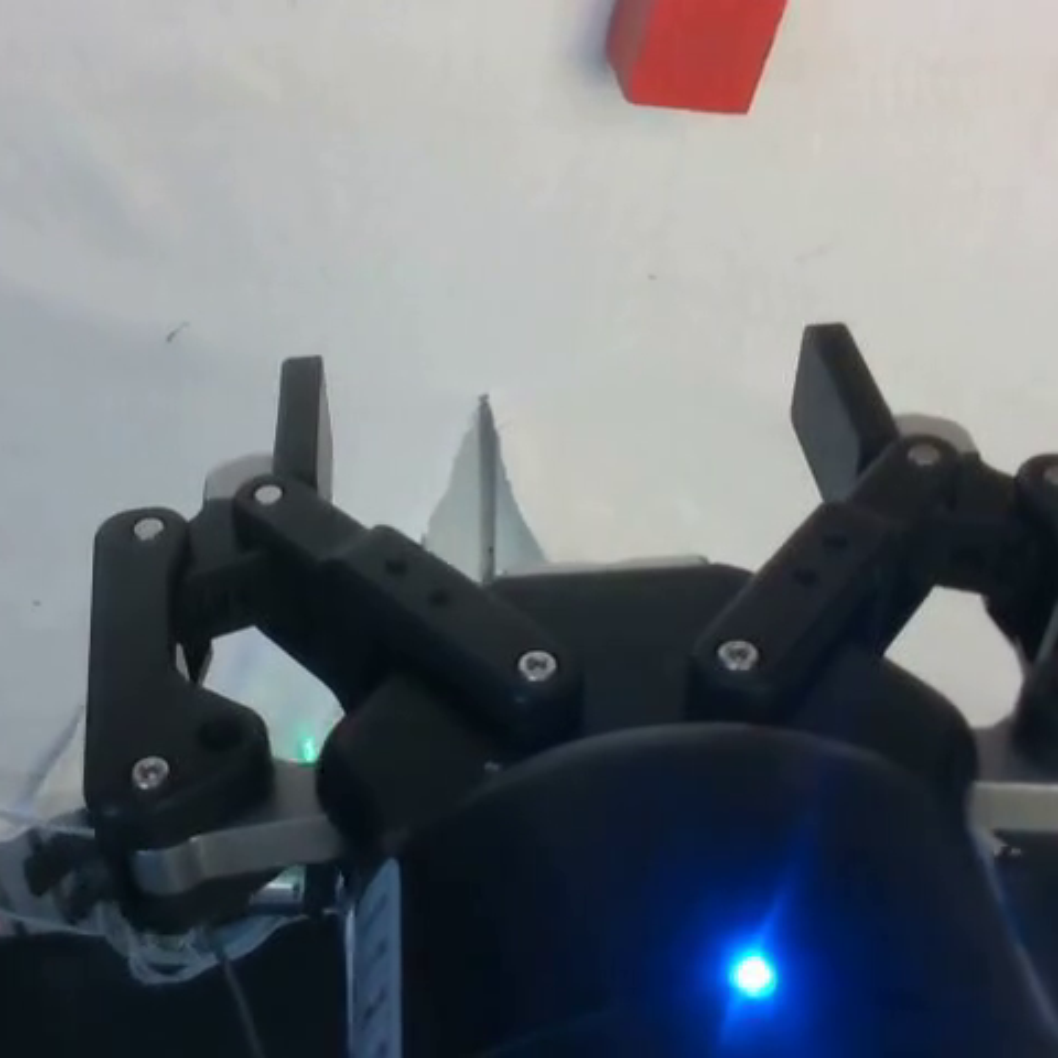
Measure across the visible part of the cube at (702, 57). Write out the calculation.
True size ~ 6.6 cm
Edges: (602, 57), (768, 57)
Apparent size = 768 - 602 = 166 px
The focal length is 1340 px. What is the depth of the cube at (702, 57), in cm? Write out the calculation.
Depth = focal length * true size / apparent size = 1340 * 6.6 / 166 = 53.3 cm
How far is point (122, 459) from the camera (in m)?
0.69
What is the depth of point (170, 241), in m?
0.60
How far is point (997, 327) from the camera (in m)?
0.66
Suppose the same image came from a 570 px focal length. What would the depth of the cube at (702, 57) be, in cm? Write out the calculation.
Depth = focal length * true size / apparent size = 570 * 6.6 / 166 = 22.7 cm
